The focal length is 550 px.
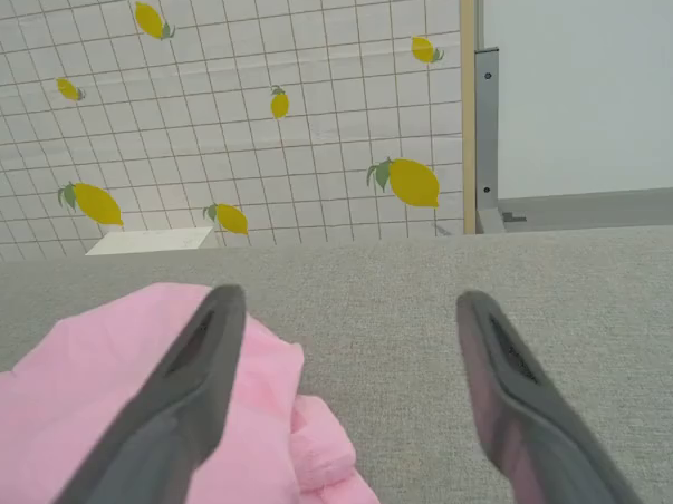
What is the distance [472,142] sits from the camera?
0.862 m

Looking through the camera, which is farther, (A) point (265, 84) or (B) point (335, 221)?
(B) point (335, 221)

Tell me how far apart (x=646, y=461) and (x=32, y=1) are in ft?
3.236

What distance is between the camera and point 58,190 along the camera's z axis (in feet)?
3.342

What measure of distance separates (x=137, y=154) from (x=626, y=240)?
80.6 cm

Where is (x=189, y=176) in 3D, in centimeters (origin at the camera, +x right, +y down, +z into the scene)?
(-25.6, -13.1, 96.6)

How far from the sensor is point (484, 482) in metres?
0.227

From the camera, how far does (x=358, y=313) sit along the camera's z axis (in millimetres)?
343

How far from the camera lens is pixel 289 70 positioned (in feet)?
2.788

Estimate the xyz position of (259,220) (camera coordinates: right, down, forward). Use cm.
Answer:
(-13.6, -5.6, 99.0)

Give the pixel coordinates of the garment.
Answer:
(61, 480)

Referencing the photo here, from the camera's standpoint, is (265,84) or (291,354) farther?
(265,84)

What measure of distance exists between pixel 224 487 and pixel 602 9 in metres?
0.979

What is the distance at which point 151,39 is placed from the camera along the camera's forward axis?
0.854m

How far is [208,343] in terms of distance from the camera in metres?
0.093

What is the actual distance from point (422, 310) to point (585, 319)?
3.59 inches

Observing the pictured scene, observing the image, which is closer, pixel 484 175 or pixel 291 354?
pixel 291 354

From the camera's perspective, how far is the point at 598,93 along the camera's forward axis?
37.87 inches
